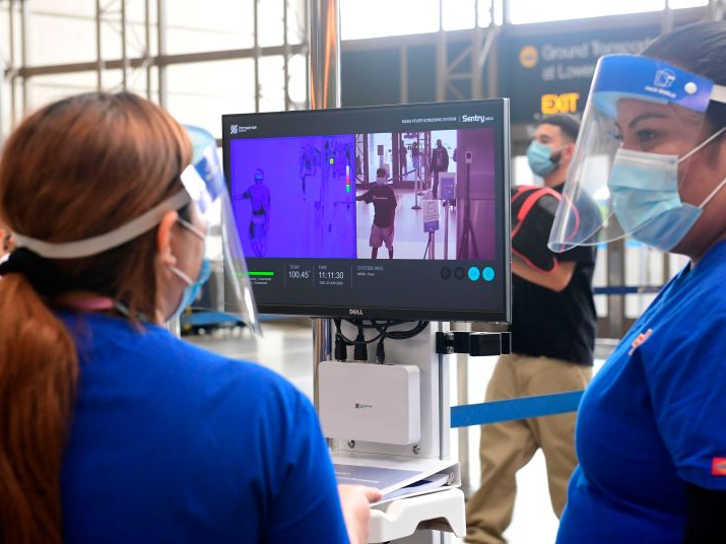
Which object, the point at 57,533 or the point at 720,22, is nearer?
the point at 57,533

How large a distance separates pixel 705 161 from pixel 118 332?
0.87 metres

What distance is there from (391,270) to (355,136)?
0.28m

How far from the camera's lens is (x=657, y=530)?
4.76 ft

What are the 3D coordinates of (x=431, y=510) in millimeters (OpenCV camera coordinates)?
(133, 466, 2077)

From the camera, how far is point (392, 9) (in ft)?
33.3

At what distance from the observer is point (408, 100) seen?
32.3ft

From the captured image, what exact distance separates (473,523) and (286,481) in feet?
10.4

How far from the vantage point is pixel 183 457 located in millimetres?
1112

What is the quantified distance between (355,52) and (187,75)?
2.81 metres

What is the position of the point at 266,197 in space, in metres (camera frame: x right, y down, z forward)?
(-0.21, -0.16, 2.30)

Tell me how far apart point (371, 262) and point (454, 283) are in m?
0.19

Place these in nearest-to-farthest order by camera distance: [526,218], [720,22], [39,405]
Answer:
[39,405] < [720,22] < [526,218]

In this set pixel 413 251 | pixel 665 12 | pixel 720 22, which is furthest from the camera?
pixel 665 12

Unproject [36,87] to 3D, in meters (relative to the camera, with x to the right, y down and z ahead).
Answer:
(-3.94, -2.22, 12.73)

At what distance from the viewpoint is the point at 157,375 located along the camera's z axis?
112 centimetres

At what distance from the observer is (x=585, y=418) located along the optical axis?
5.04 feet

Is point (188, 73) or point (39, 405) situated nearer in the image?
point (39, 405)

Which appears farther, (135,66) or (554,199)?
(135,66)

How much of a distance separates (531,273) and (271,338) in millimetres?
9158

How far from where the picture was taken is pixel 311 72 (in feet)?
8.38

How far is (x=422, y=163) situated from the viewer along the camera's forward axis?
211 centimetres

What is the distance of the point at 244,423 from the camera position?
113 cm
